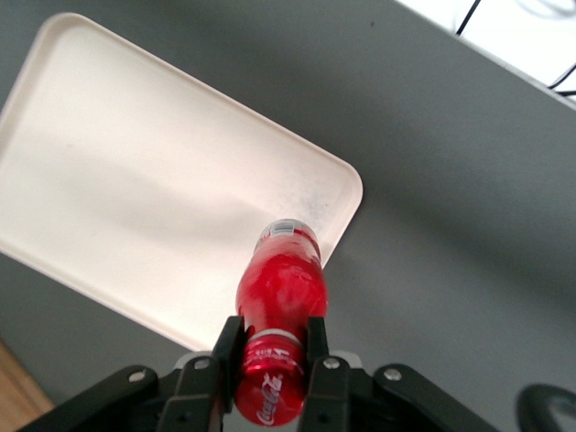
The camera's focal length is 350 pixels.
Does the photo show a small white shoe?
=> no
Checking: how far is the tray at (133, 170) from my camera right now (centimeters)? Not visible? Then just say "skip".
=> 39.0cm
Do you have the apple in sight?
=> no
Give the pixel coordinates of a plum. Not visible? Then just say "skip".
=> skip
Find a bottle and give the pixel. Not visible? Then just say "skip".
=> (280, 307)
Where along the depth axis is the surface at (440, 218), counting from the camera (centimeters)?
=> 39.9cm
